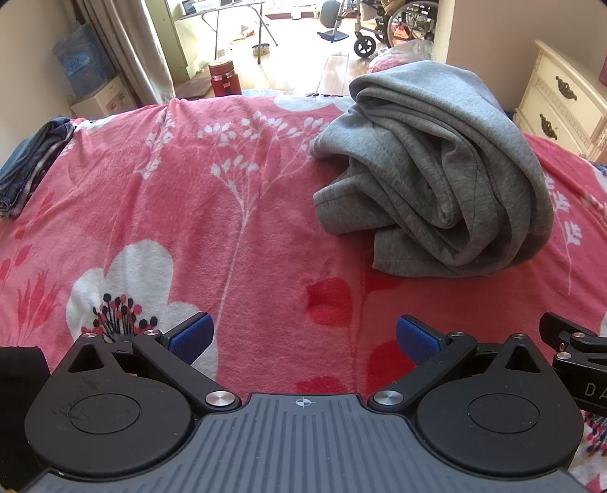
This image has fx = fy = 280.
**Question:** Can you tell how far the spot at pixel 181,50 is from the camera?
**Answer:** It's roughly 1.337 m from the lens.

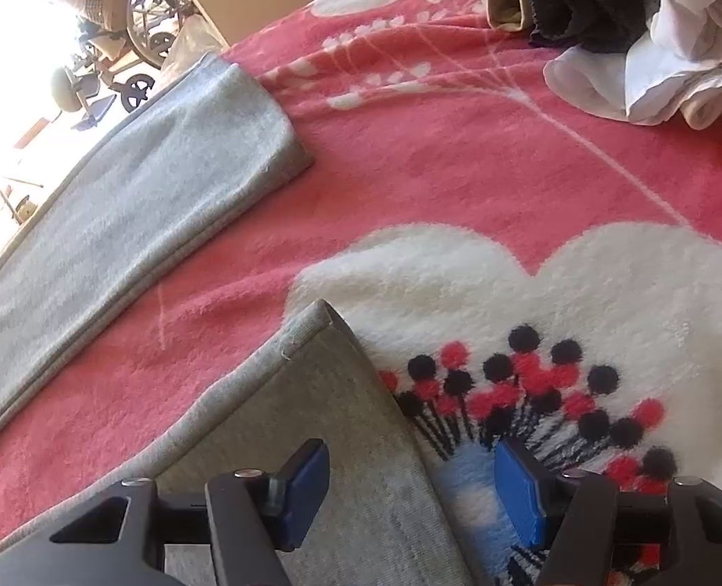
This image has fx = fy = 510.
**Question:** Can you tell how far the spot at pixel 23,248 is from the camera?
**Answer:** It's roughly 0.389 m from the lens.

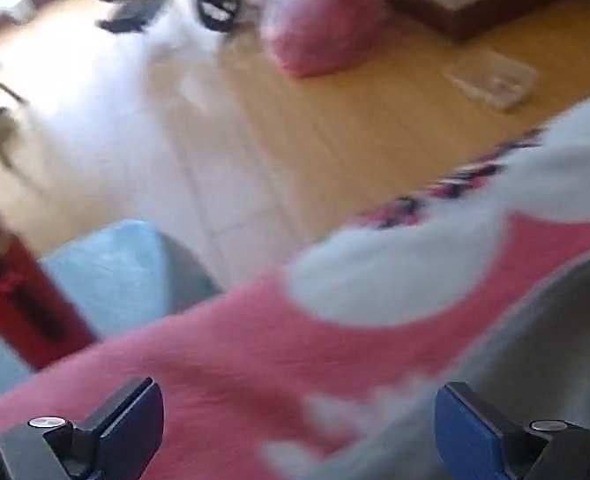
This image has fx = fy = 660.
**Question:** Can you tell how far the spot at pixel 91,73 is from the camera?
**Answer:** It's roughly 1.850 m from the lens.

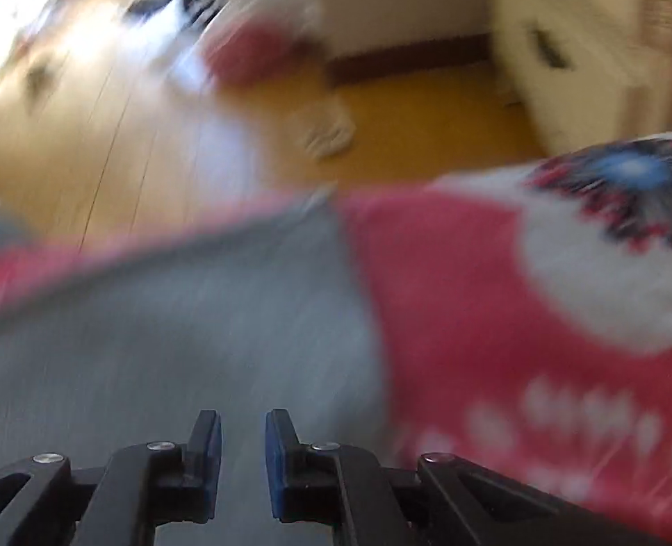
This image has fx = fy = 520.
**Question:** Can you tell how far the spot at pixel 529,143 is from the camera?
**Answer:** It's roughly 0.964 m from the lens.

